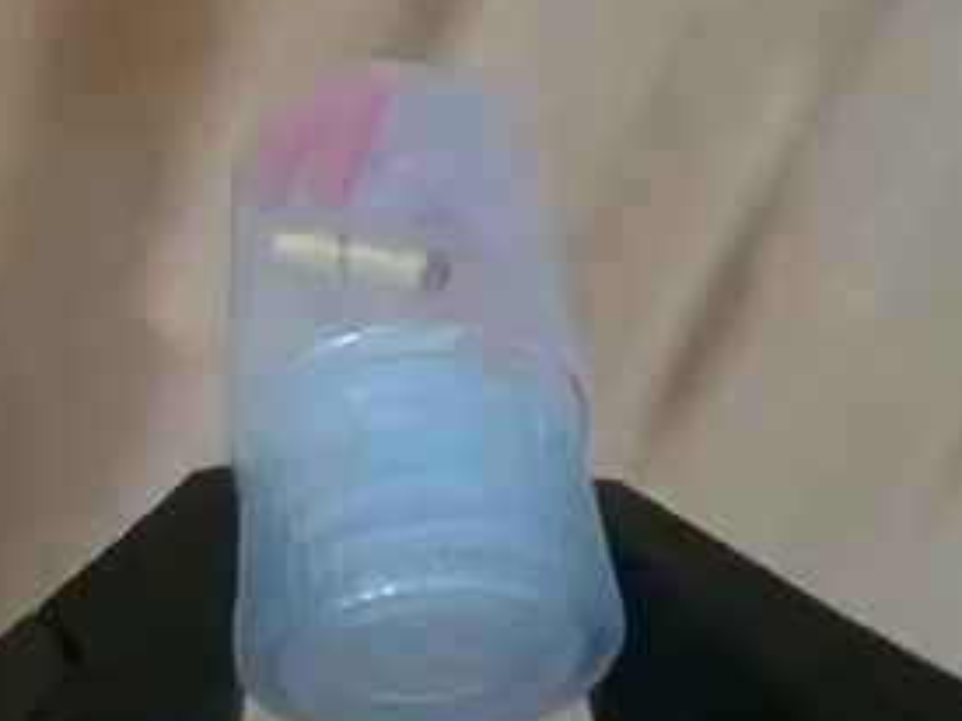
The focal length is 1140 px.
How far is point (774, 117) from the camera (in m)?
0.281
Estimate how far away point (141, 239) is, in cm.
26.1
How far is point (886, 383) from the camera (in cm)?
31.6
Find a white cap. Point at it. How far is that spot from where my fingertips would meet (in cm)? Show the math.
Where the fingertips would meet: at (428, 540), depth ≈ 11.0 cm
White cap: at (400, 418), depth ≈ 9.5 cm
Ahead = object depth − fingertip depth = 9.5 − 11.0 = -1.5 cm
Right of the fingertips ≈ -0.4 cm
Down from the fingertips ≈ -1.3 cm
Distance = √(ahead² + right² + down²) = √((-1.5)² + (-0.4)² + (-1.3)²) = 2.0 cm
